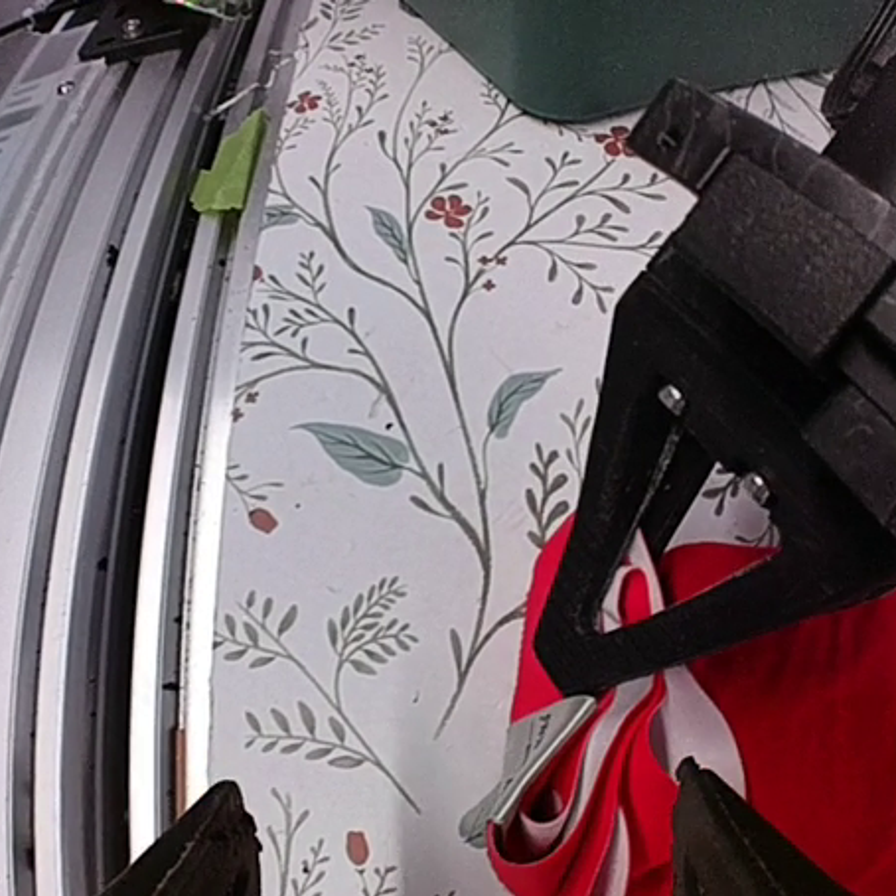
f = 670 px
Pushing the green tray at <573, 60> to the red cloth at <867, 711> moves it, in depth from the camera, closer
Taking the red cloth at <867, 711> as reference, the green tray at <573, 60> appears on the left side in the photo.
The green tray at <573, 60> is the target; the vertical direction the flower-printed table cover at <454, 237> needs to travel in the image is up.
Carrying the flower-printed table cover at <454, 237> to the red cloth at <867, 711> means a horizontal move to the right in the frame.
